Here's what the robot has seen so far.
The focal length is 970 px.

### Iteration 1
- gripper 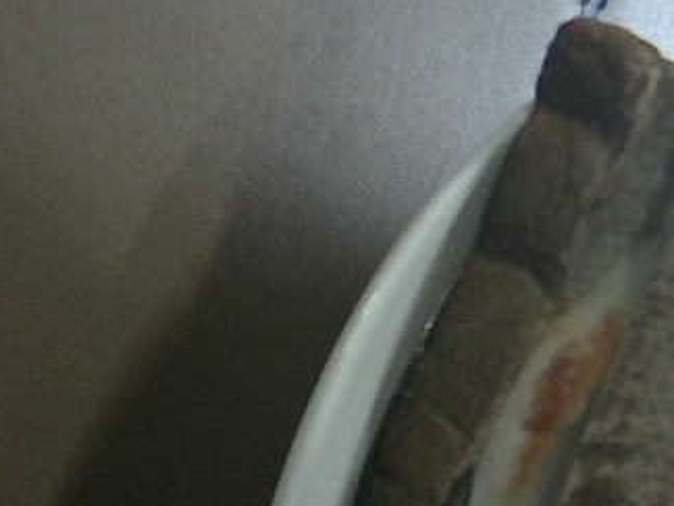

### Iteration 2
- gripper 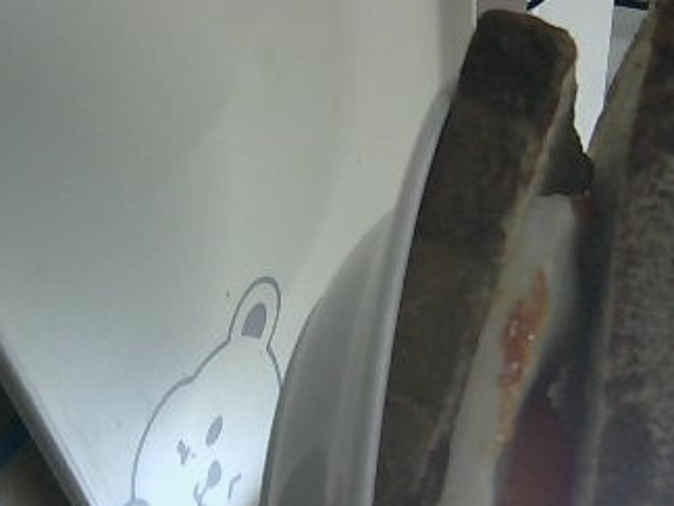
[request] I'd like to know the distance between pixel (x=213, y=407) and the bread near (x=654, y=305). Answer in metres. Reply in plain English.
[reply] The bread near (x=654, y=305) lies at a distance from pixel (x=213, y=407) of about 0.200 m.
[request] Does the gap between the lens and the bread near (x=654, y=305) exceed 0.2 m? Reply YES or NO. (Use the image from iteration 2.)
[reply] NO
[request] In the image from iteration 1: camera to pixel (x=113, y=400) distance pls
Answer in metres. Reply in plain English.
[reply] The distance between the camera and pixel (x=113, y=400) comes out to 0.154 m.
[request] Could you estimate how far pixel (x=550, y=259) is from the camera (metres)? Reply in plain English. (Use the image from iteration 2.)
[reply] Pixel (x=550, y=259) is at a depth of 0.134 m.
